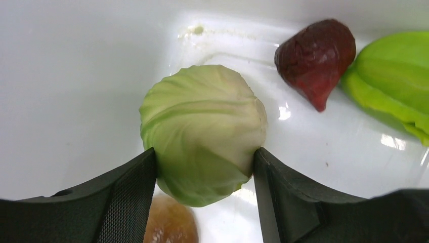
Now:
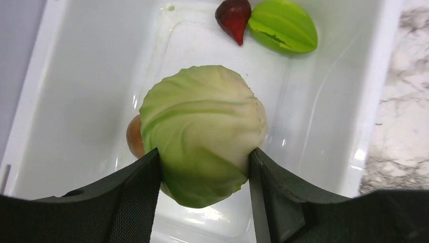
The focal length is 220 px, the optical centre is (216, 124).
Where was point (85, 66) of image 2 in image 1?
[44, 176]
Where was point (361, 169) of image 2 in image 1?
out of view
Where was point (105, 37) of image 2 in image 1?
[77, 117]
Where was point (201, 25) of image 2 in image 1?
[247, 62]
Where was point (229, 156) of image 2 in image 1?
moved
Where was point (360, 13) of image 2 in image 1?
out of view
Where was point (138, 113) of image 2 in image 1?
hidden
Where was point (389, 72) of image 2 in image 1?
out of view
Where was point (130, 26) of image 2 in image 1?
[127, 79]
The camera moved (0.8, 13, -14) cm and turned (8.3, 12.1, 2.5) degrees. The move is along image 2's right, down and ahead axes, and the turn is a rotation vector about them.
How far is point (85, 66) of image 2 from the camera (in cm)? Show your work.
Match in image 1: (44, 176)
Lens distortion: small
Without the rotation = (44, 176) rotated by (-8.3, -12.1, -2.5) degrees = (-57, 239)
Shift in y = 239 − 66 = 173 px
Pixels from centre = 239 − 124 = 115 px
Depth = (focal length × move down − pixels from centre × move ahead) ÷ shift = (220 × 13 − 115 × (-14)) ÷ 173 = (2860 − (-1610)) ÷ 173 = 4470 ÷ 173 = 25.8 cm
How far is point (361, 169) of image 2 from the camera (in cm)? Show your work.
Match in image 1: out of view, so can't triangulate
Estimated depth ≈ 16.9 cm
